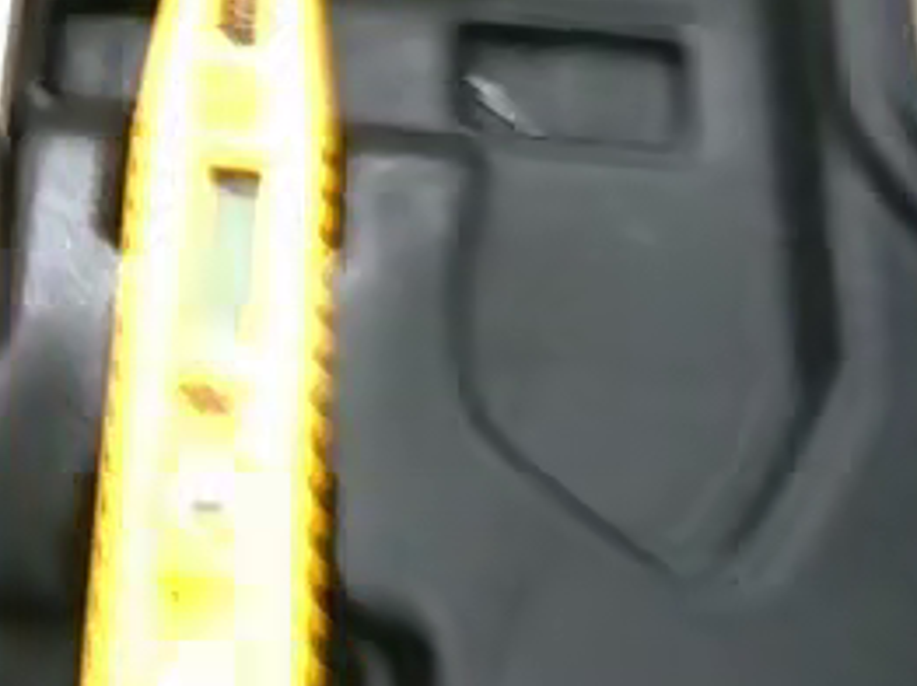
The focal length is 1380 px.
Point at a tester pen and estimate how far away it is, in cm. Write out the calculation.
Location: (222, 407)
Opposite edges: (124, 195), (341, 205)
Span in pixels = √((341 − 124)² + (205 − 195)²) = 217 px
Real span ≈ 2.1 cm
Depth = focal length × real span / span in pixels = 1380 × 2.1 / 217 = 13.4 cm
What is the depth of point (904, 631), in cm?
12.9
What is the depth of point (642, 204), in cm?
14.7
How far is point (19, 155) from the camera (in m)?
0.14
